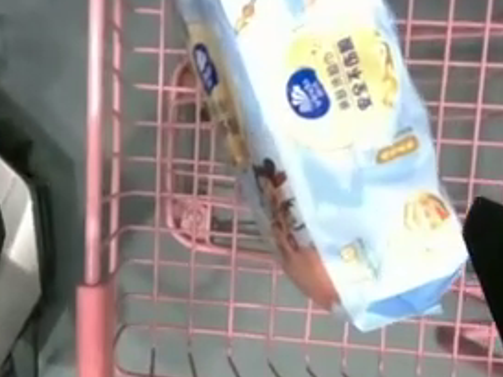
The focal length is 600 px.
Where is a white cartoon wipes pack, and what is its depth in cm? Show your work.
Pixel: (319, 111)
Opposite edges: (228, 137), (409, 75)
Apparent size = sqrt((409 - 228)^2 + (137 - 75)^2) = 191 px
Real size ≈ 9.6 cm
Distance from the camera = focal length * real size / apparent size = 600 * 9.6 / 191 = 30.2 cm
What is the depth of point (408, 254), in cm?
29.9
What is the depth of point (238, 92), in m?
0.303
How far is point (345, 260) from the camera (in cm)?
30.0
